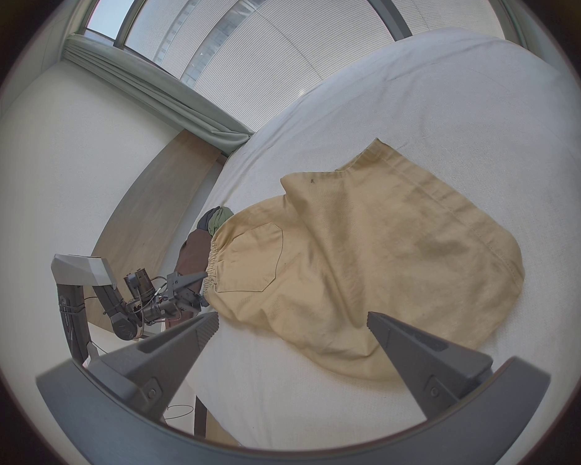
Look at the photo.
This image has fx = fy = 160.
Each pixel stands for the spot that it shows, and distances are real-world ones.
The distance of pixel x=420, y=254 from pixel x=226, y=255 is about 338 mm.
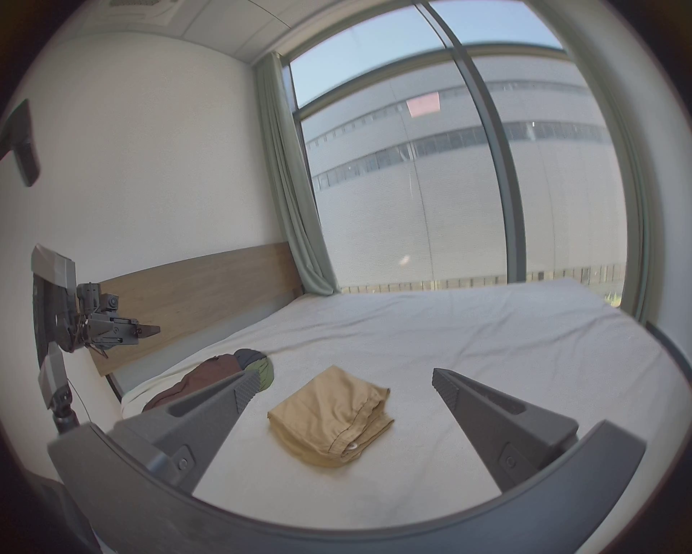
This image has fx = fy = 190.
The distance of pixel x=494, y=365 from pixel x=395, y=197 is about 1166 mm.
